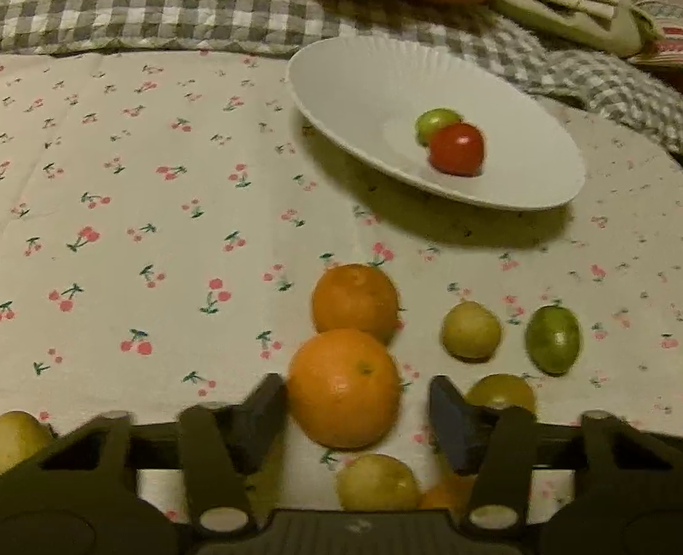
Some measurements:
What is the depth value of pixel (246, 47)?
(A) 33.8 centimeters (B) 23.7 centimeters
(A) 33.8 centimeters
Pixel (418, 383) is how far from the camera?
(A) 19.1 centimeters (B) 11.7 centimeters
(A) 19.1 centimeters
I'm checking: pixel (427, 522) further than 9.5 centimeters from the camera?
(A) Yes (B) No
(B) No
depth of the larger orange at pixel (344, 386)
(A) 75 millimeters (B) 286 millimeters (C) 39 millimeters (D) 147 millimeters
(D) 147 millimeters
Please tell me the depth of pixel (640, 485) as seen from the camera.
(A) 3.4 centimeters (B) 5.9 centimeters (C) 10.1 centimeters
(B) 5.9 centimeters
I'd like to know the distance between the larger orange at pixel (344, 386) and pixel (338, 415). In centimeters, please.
1.0 centimeters
